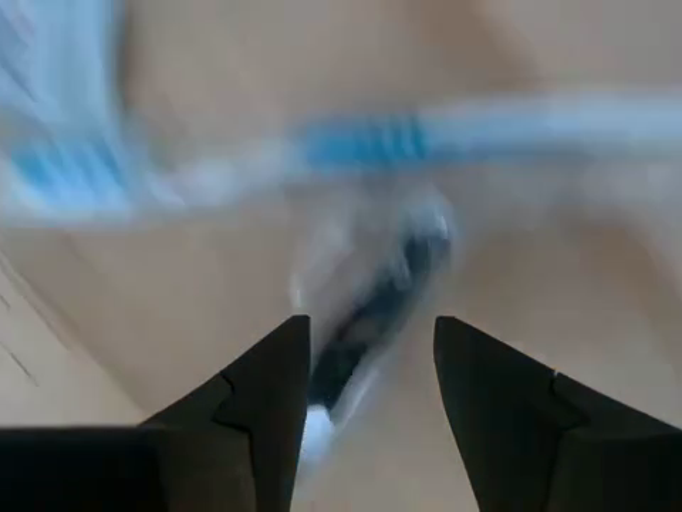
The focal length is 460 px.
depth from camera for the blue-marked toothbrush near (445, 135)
11.0 centimetres
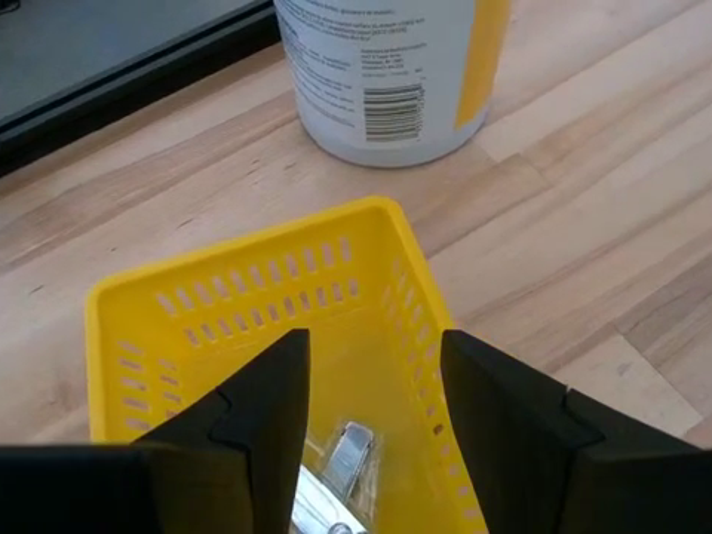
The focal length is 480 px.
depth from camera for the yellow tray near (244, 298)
18.5 centimetres
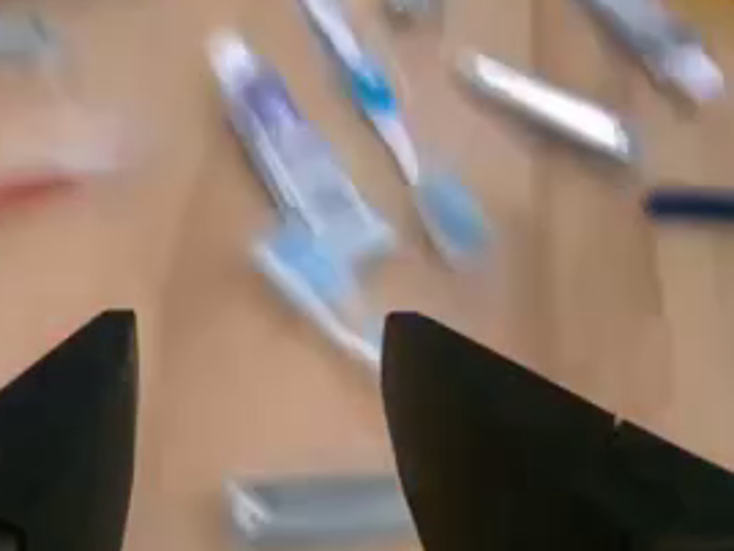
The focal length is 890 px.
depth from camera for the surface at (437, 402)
9.2 centimetres
